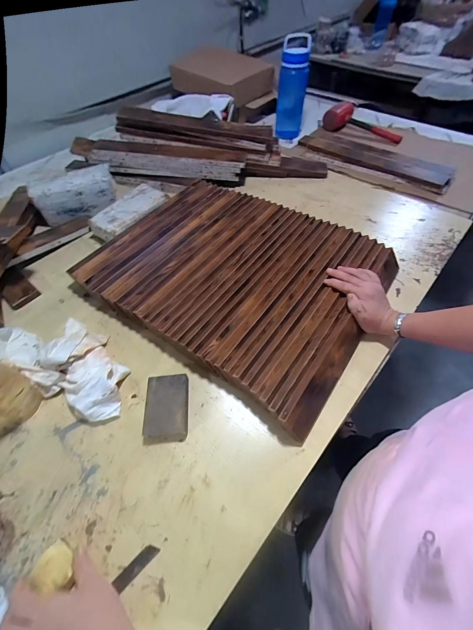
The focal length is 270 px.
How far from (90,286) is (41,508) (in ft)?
1.32

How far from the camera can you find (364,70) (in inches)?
70.07

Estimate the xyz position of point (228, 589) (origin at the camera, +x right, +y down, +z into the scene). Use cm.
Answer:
(-1.1, 35.1, 34.6)

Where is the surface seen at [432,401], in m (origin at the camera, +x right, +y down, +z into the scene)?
(1.057, 0.467, 1.455)

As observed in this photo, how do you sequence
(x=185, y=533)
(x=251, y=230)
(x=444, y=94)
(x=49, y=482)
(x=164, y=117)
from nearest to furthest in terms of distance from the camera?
(x=185, y=533) < (x=49, y=482) < (x=251, y=230) < (x=164, y=117) < (x=444, y=94)

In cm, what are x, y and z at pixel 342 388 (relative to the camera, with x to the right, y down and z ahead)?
(19.2, 13.3, 49.0)

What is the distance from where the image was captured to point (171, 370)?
522mm

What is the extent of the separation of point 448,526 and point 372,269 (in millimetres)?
491

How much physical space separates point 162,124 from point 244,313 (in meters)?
0.69

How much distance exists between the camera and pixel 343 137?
1.10 m

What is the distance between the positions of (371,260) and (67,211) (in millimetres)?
815

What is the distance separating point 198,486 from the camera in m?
0.41

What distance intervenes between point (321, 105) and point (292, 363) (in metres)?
1.51

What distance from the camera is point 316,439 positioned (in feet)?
1.44

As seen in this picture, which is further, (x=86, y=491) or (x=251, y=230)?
(x=251, y=230)

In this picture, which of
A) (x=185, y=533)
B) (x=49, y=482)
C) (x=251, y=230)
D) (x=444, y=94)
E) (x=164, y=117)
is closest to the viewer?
(x=185, y=533)

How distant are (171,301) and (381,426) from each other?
4.926 ft

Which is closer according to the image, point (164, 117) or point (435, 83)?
point (164, 117)

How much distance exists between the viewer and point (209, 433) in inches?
17.76

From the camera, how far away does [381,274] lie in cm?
58.2

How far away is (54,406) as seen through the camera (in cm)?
49.2

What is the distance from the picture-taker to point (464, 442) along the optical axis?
0.22 meters

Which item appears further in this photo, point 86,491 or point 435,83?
point 435,83
